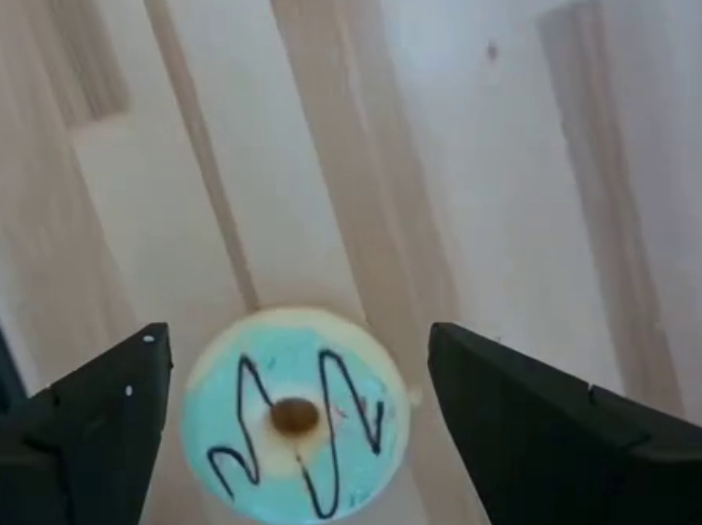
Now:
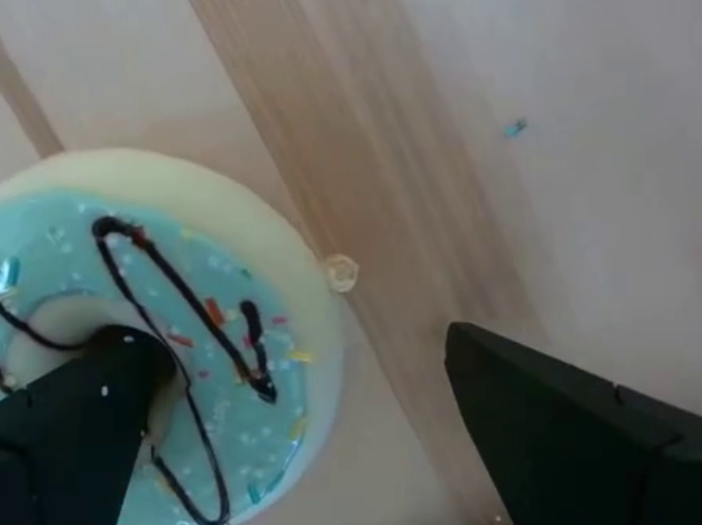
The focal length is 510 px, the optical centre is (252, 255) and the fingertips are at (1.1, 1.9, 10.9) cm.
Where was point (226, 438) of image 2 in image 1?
[348, 469]
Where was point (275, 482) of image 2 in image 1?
[366, 496]
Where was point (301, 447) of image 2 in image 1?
[383, 479]
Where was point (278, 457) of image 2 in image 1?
[371, 483]
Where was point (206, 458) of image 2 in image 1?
[334, 479]
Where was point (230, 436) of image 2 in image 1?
[349, 468]
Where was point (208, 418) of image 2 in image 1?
[340, 457]
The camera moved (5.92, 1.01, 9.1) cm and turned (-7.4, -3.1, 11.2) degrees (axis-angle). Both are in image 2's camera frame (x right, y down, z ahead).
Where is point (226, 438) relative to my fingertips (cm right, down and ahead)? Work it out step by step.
Match in image 1: (348, 469)
Lens distortion: small
With the camera's turn undone = (348, 469) rotated by (7.4, 3.1, -11.2) degrees = (405, 374)
Parallax in x = 405 - 226 = 179 px
Pixels from centre = 405 - 252 = 153 px
Depth = (focal length · move right - pixels from centre · move ahead) / parallax = (510 · 5.92 - 153 · 9.1) / 179 = (3019.2 - 1392.3) / 179 = 1626.9 / 179 = 9.1 cm
Right of the camera = (x - centre x) · depth / focal length = (226 - 252) · 9.1 / 510 = -0.5 cm
Down from the camera = (y - centre y) · depth / focal length = (438 - 255) · 9.1 / 510 = 3.3 cm
Offset = (right, down, depth) - fingertips = (-0.5, 3.3, 9.1) - (1.1, 1.9, 10.9) = (-1.6, 1.4, -1.8) cm
Between the fingers? yes
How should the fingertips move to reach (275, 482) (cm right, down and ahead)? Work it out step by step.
Match in image 1: (366, 496)
Lens distortion: small
With the camera's turn undone = (366, 496) rotated by (7.4, 3.1, -11.2) degrees = (426, 395)
Parallax in x = 426 - 275 = 151 px
Pixels from centre = 426 - 252 = 174 px
Depth = (focal length · move right - pixels from centre · move ahead) / parallax = (510 · 5.92 - 174 · 9.1) / 151 = (3019.2 - 1583.4) / 151 = 1435.8 / 151 = 9.5 cm
Right of the camera = (x - centre x) · depth / focal length = (275 - 252) · 9.5 / 510 = 0.4 cm
Down from the camera = (y - centre y) · depth / focal length = (482 - 255) · 9.5 / 510 = 4.2 cm
Offset = (right, down, depth) - fingertips = (0.4, 4.2, 9.5) - (1.1, 1.9, 10.9) = (-0.7, 2.3, -1.4) cm
Between the fingers? maybe
